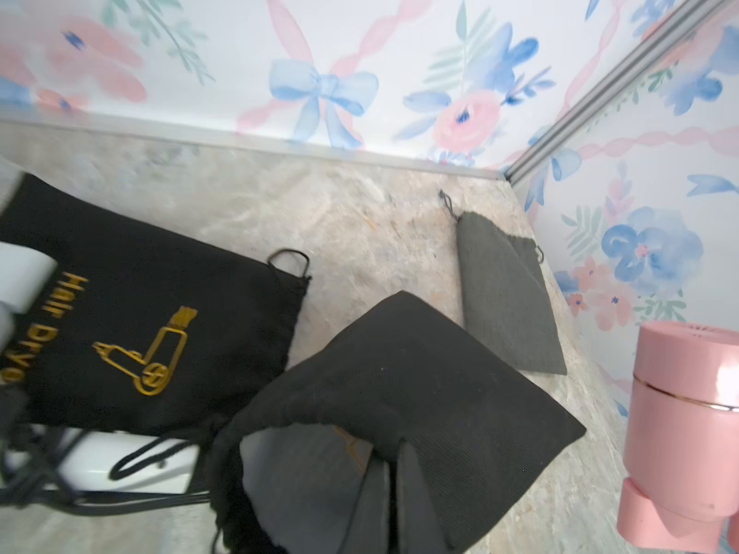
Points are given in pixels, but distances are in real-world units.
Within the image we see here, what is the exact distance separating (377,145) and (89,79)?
349mm

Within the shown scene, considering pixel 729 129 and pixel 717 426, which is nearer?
pixel 717 426

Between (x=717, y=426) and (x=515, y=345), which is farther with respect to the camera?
(x=515, y=345)

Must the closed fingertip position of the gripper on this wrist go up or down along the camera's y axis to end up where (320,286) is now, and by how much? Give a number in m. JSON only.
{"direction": "up", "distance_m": 0.040}

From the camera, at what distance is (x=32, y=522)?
21.6cm

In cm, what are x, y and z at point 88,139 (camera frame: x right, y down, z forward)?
(-27.7, -12.9, 33.3)

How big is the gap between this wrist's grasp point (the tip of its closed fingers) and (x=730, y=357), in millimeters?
222

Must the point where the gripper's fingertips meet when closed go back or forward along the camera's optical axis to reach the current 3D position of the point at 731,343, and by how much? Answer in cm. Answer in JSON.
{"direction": "forward", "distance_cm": 7.7}

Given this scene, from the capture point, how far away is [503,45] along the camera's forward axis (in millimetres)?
431

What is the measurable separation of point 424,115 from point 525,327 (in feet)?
1.19

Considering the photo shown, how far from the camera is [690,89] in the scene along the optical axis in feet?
1.52

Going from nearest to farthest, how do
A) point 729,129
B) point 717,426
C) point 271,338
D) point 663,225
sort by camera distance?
point 717,426
point 271,338
point 729,129
point 663,225

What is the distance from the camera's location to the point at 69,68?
319mm

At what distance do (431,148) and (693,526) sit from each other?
1.817 feet

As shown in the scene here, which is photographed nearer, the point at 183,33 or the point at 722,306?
the point at 183,33

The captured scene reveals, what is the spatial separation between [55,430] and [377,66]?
0.45 m

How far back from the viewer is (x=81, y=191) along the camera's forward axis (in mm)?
310

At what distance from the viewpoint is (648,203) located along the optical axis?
0.52 metres

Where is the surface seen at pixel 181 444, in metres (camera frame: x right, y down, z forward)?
(-0.139, 0.118, 0.242)

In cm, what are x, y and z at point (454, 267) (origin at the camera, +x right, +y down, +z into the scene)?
(13.8, -1.3, 49.1)

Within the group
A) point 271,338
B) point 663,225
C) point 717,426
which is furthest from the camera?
point 663,225

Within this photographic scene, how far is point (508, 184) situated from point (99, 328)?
27.96 inches

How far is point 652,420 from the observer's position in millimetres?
198

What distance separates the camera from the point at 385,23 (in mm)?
364

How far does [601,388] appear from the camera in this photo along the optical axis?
539 millimetres

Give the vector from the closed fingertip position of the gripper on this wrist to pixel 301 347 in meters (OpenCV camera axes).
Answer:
(-0.078, 0.019, 0.241)

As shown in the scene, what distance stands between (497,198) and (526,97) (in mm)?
177
